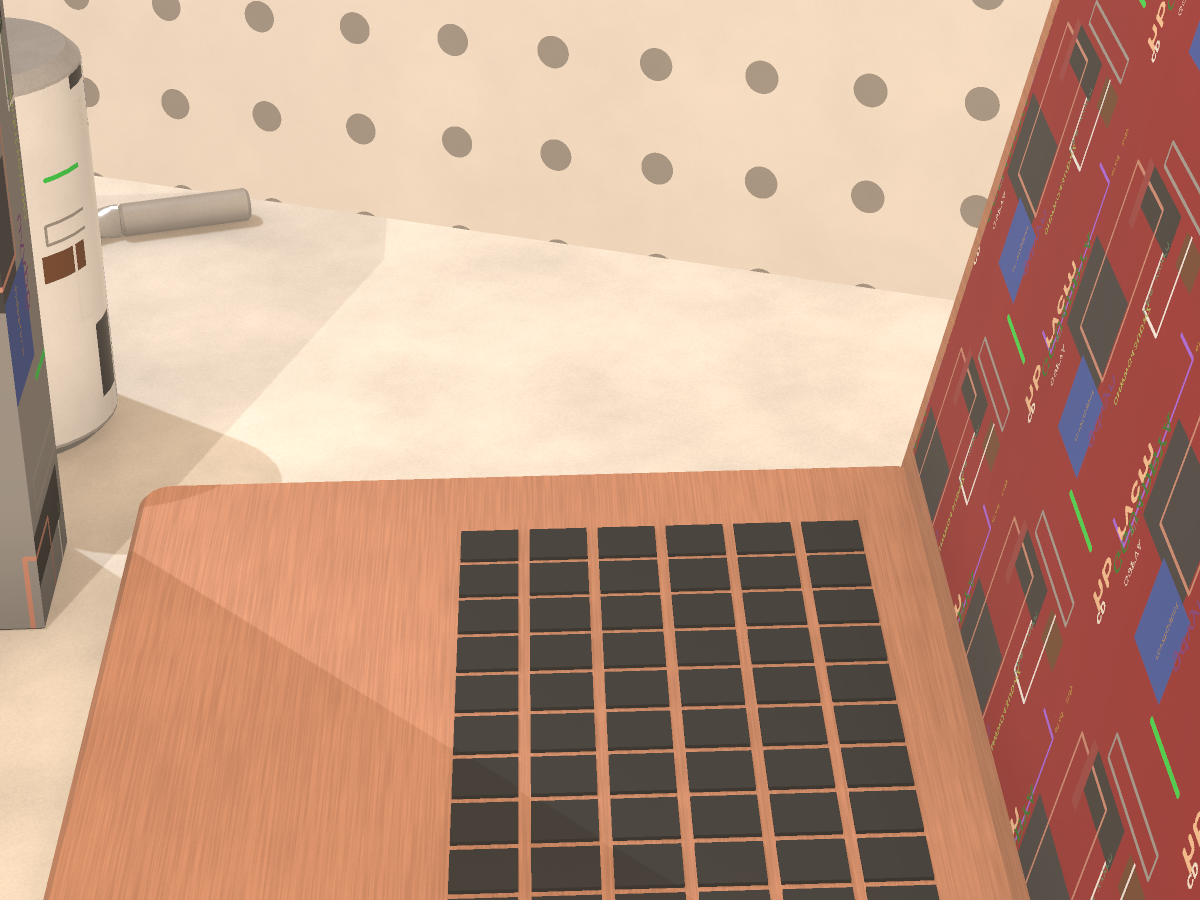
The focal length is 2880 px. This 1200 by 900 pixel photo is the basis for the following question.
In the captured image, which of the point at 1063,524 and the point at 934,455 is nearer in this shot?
the point at 1063,524

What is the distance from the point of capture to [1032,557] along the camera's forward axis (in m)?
0.687

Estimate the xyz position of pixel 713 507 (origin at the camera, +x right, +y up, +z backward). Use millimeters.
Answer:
(32, -16, -817)

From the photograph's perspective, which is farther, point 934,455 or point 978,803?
point 934,455

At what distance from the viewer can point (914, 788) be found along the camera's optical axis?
69.1cm

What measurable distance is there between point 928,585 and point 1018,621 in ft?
0.291

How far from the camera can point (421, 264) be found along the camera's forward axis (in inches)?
39.39

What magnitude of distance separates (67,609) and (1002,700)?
0.875 ft

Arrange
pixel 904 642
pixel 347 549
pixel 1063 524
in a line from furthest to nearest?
pixel 347 549, pixel 904 642, pixel 1063 524

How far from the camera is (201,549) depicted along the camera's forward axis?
2.626 feet

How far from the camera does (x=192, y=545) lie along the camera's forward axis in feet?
2.633

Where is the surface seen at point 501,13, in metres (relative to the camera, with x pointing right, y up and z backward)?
(-0.044, 0.196, -1.294)

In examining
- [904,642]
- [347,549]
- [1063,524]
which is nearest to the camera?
[1063,524]

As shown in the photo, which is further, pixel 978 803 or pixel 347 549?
pixel 347 549

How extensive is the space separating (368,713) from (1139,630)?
213 millimetres

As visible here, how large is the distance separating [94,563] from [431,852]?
0.627ft

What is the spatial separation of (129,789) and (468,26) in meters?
0.668

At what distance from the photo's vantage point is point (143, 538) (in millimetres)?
807

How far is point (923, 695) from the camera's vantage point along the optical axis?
0.727 m

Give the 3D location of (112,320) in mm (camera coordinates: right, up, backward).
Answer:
(-163, 43, -964)

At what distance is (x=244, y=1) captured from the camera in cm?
134.3

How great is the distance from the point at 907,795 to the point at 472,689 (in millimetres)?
117

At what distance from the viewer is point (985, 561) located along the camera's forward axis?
0.727 meters
